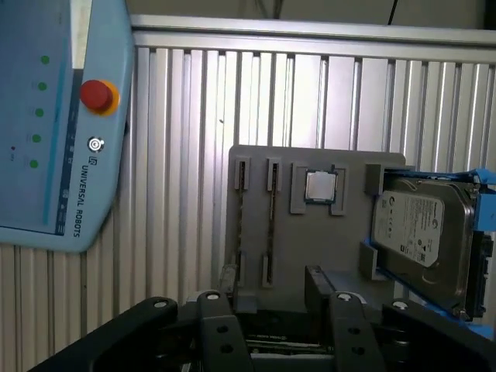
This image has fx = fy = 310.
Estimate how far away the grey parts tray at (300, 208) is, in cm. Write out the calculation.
Real size ~ 16.9 cm
Edges: (226, 227), (369, 234)
Size in the image = sqrt((369 - 226)**2 + (234 - 227)**2) = 143 px
Depth = focal length * real size / size in the image = 310 * 16.9 / 143 = 36.6 cm
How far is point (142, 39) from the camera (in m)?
0.346
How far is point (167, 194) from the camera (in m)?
0.364
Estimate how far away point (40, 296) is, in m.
0.371
